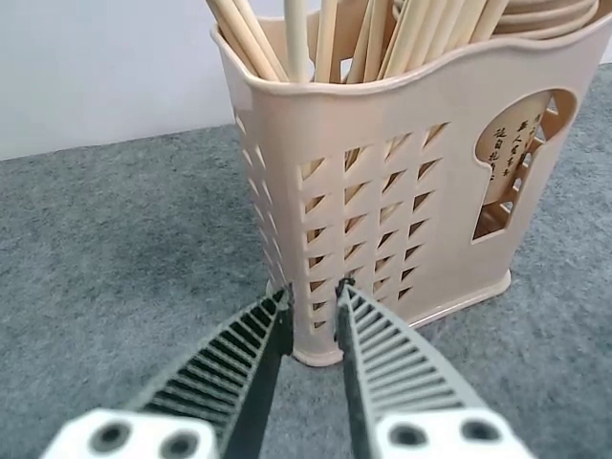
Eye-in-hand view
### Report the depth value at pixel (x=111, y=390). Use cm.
Approximately 22.8 cm.

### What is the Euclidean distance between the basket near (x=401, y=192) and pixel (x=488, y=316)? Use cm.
12.1 cm or so.

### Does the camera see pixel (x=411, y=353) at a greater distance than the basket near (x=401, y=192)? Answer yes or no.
No

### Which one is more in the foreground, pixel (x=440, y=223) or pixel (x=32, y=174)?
Going with pixel (x=440, y=223).

